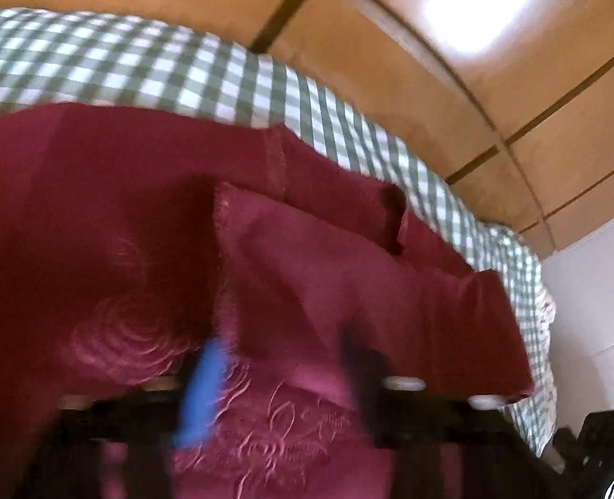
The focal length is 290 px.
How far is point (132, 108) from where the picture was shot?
0.429 feet

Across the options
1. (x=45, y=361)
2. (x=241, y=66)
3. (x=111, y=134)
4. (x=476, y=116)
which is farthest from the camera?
(x=476, y=116)

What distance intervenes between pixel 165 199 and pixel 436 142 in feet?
1.375

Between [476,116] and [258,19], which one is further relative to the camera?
[476,116]

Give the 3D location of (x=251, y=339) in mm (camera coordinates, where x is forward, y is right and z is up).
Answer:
(124, -24, -39)

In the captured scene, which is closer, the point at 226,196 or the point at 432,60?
the point at 226,196

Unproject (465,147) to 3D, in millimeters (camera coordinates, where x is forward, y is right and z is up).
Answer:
(423, 267, 169)

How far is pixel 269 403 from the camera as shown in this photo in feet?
0.417

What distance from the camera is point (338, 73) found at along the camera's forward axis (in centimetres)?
30.9

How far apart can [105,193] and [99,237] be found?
2.2cm

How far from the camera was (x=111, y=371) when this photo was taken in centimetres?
9.2

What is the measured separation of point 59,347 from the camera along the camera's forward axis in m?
0.081

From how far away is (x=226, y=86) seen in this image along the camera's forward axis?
208mm

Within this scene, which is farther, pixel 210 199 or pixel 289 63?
pixel 289 63

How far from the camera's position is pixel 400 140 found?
37.0 cm

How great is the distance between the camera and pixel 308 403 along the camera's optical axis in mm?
135

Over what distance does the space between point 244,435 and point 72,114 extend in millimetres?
184

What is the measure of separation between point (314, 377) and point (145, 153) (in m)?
0.140

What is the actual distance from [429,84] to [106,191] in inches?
14.98

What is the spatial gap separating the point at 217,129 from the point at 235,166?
0.028 metres

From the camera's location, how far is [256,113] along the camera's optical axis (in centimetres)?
21.7

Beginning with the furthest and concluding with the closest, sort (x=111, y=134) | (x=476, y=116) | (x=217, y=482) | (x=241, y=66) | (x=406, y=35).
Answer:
(x=476, y=116), (x=406, y=35), (x=241, y=66), (x=111, y=134), (x=217, y=482)

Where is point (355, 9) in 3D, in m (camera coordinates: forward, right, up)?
(0.235, 0.058, 0.255)
